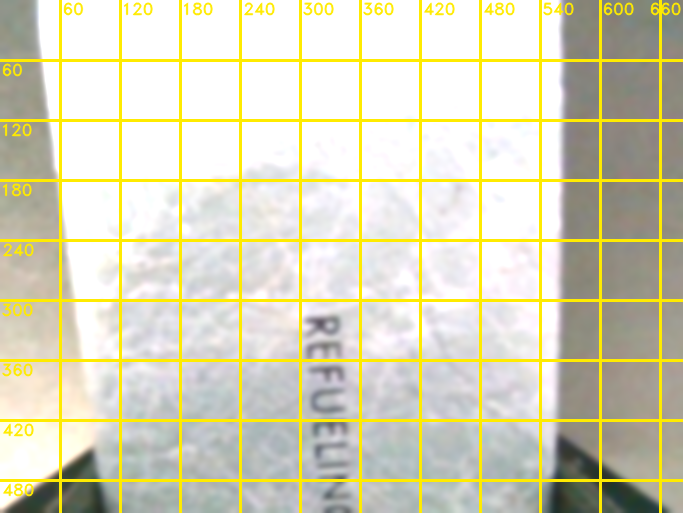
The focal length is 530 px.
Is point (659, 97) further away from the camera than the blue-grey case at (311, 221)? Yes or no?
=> yes
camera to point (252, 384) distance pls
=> 6.8 cm
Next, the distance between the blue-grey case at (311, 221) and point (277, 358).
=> 1.8 cm
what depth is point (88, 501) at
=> 6.4 cm
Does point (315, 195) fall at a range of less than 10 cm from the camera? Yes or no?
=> yes
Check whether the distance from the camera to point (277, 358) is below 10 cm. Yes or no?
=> yes
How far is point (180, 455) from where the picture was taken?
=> 6.9 cm
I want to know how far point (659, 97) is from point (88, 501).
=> 11.8 cm
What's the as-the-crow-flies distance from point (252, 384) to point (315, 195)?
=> 2.6 cm
